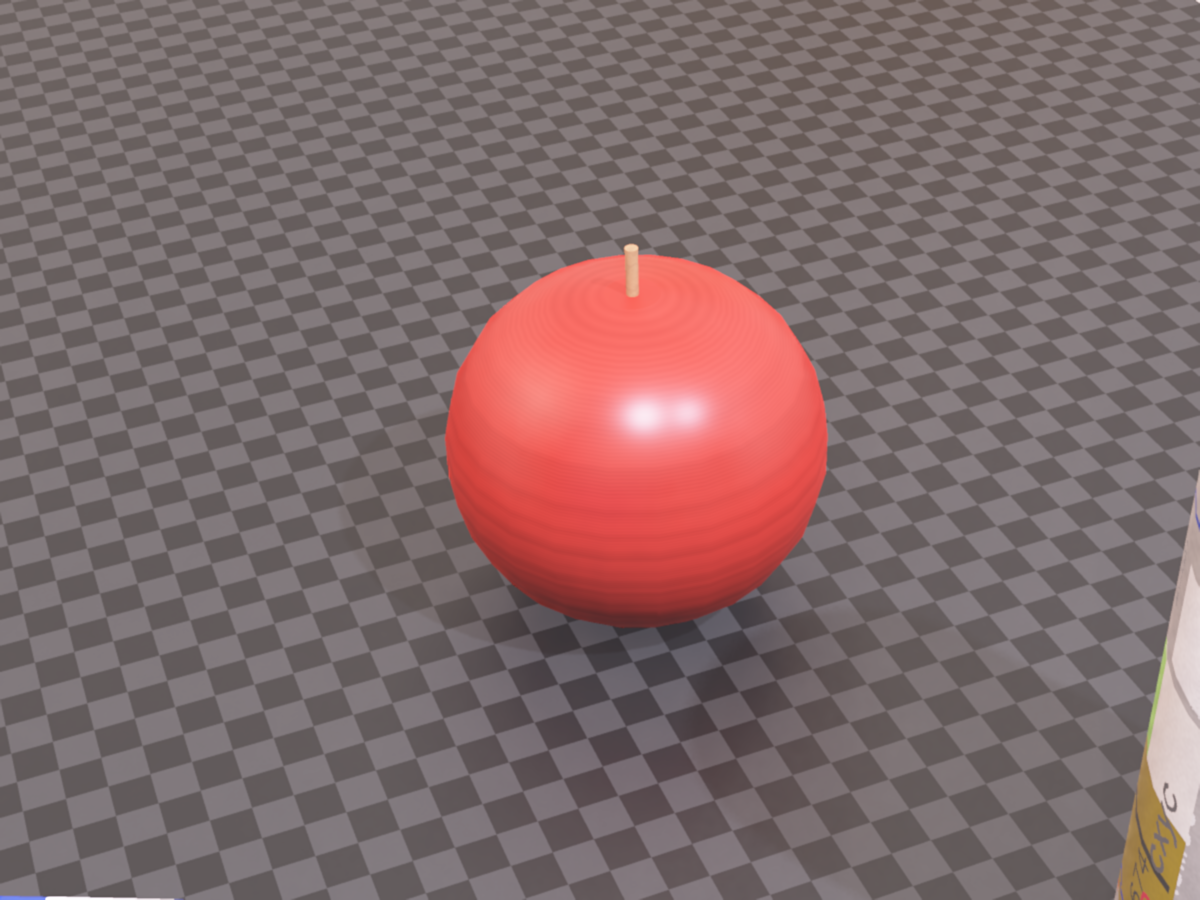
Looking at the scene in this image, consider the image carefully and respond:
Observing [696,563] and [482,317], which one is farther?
[482,317]

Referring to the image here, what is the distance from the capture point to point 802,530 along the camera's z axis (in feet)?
1.265

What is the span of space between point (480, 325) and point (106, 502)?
106 mm

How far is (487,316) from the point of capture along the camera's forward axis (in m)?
0.495

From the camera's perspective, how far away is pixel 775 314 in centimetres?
38.5

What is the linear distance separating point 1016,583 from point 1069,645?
0.021 meters

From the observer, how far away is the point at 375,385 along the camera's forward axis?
1.551 ft

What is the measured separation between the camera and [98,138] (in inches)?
22.75

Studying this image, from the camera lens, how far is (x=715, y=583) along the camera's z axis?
37.1 centimetres

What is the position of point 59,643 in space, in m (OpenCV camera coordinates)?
(-0.112, 0.040, 0.403)

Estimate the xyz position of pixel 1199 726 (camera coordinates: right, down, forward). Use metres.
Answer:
(0.086, 0.040, 0.278)

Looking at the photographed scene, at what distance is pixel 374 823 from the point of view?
36.1cm

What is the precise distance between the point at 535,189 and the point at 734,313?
7.28 inches

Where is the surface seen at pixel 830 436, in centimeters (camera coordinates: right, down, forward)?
(5.4, -0.3, 45.1)

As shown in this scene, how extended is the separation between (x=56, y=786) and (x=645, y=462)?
0.424 feet

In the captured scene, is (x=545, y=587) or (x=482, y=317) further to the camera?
(x=482, y=317)

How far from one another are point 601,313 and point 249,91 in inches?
10.60

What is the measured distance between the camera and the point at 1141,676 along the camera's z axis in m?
0.385

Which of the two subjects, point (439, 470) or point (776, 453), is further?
point (439, 470)

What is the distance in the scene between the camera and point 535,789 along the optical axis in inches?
14.44

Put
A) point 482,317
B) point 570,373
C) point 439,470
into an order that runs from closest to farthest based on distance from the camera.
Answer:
1. point 570,373
2. point 439,470
3. point 482,317

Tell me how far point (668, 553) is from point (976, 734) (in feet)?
0.232

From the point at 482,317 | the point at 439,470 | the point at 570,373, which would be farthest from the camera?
the point at 482,317
